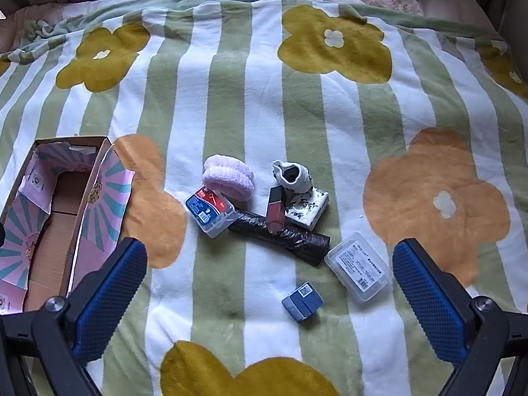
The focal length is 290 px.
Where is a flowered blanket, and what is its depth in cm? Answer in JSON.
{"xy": [411, 118], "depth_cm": 46.7}
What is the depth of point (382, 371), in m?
0.260
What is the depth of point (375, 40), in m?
0.572
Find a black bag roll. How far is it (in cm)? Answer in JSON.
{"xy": [309, 246], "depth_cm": 38.3}
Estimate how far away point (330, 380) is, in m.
0.258
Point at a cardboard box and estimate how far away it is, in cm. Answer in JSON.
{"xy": [68, 197], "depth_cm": 43.3}
